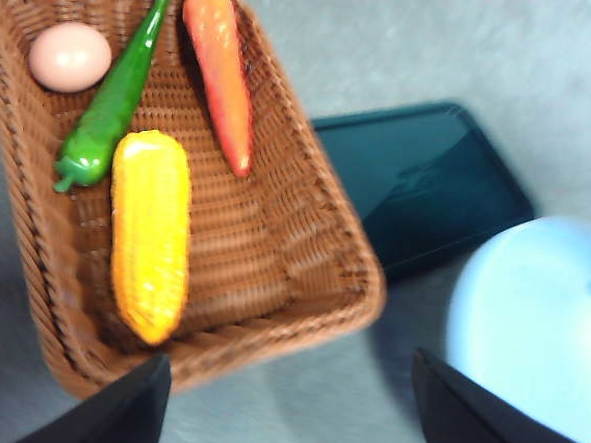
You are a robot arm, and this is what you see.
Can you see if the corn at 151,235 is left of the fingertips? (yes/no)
Yes.
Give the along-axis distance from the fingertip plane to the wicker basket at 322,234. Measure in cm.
Looks like 20.8 cm.
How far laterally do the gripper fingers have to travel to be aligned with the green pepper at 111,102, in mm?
Best guess: 126 mm to the left.
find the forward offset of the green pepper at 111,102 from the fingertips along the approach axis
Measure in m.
0.237 m along the approach axis.
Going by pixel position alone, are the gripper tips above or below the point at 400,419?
In the photo, the gripper tips are above the point at 400,419.
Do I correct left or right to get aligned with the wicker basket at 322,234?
Going by the photo, right.
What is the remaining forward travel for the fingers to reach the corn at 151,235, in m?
I'd say 0.155 m.
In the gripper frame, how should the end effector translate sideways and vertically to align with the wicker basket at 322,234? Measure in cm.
Go 1.9 cm to the right and 3.4 cm down.
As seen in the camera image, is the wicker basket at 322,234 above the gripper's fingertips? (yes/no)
Yes.
